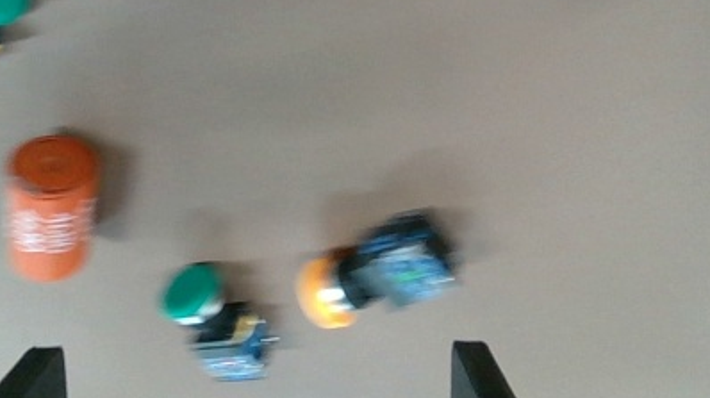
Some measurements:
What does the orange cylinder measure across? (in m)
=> 0.047
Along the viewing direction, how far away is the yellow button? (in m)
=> 0.346
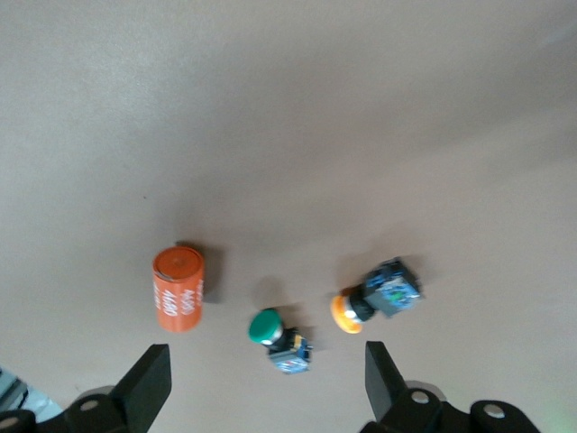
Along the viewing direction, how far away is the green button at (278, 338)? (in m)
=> 0.362
